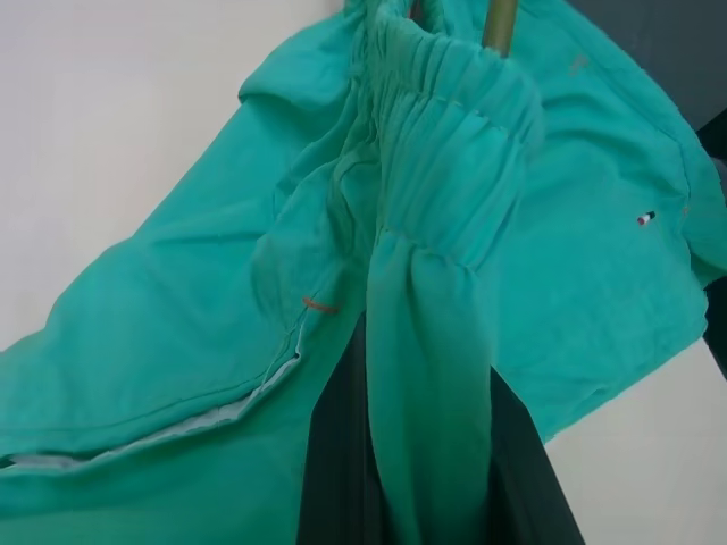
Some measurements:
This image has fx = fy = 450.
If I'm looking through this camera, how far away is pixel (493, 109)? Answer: 6.8 centimeters
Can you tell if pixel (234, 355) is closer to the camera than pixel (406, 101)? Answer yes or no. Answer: No
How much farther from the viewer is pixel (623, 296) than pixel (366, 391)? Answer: 8.9 centimeters
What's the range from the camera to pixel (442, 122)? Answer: 6.8 centimeters
